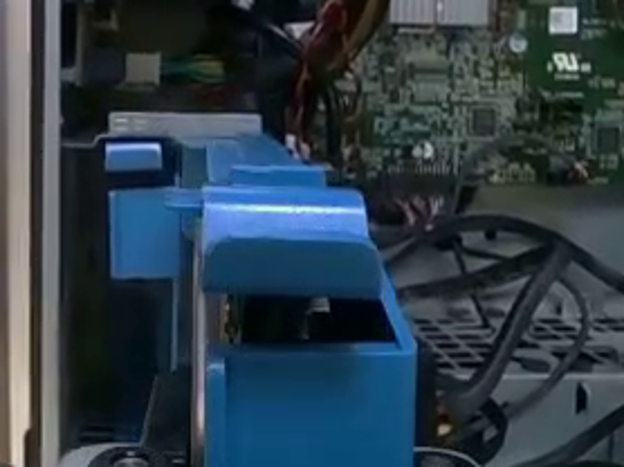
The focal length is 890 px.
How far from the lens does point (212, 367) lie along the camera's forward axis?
0.101 m

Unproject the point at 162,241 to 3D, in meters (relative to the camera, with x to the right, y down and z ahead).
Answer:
(-0.044, 0.002, 0.257)

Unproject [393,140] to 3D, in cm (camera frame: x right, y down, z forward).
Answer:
(3.6, -4.2, 40.5)

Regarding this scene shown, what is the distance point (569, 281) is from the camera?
1.417ft

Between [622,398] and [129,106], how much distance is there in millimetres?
208

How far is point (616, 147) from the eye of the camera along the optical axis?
0.428 metres

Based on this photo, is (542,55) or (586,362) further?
(542,55)

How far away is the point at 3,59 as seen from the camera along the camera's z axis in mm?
387

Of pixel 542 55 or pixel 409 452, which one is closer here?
pixel 409 452

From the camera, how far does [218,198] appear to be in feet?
0.342

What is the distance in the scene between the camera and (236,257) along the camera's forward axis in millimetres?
98

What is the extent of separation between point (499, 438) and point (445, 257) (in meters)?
0.102

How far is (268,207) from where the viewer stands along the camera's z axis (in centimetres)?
10.4

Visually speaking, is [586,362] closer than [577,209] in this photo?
Yes

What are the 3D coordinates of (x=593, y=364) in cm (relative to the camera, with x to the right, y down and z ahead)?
(10.5, 4.8, 36.1)

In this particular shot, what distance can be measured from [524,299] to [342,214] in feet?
0.498

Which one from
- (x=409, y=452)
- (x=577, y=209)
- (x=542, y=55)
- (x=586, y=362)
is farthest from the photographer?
(x=577, y=209)

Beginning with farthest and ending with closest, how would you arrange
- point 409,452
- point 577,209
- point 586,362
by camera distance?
point 577,209, point 586,362, point 409,452

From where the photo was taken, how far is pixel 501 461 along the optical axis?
348 millimetres

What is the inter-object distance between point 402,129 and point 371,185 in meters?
0.029

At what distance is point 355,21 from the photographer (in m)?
0.333

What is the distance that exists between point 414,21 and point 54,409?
0.236 metres
